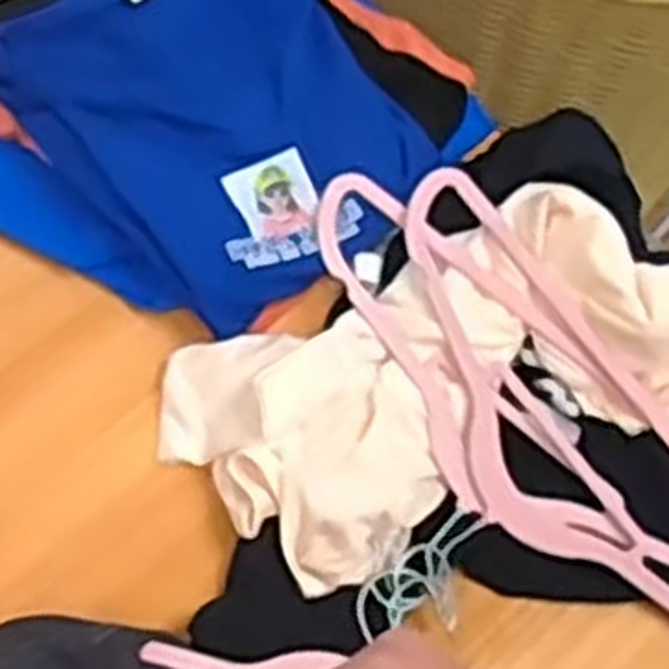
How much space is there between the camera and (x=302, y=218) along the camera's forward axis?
0.875 m

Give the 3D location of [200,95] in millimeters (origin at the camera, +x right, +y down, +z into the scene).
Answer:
(-90, -161, 880)

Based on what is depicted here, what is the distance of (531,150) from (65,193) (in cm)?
33.7

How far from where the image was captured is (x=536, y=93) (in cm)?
109.3

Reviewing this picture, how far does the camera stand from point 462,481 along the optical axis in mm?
815

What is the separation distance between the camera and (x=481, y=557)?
0.808m

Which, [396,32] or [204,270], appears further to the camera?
[396,32]

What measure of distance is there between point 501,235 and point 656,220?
0.599 m

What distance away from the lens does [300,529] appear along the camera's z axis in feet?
2.524

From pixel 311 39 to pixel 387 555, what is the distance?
36.9cm

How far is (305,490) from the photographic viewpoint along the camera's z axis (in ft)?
2.548

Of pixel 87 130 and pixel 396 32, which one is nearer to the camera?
pixel 87 130

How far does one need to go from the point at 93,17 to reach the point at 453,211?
0.920ft

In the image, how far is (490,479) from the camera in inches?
32.08

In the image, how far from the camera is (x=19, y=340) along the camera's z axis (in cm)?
87.2

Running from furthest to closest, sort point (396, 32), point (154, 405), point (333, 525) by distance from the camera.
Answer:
point (396, 32) → point (154, 405) → point (333, 525)

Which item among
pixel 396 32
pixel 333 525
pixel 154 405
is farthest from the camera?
pixel 396 32

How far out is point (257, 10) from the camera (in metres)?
0.915

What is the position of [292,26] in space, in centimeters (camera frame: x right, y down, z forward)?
(-2.9, -21.6, 92.2)

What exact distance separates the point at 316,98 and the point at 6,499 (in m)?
0.340

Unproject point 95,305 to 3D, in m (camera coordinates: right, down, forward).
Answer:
(-0.163, -0.019, 0.881)

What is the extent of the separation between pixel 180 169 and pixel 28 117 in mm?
114
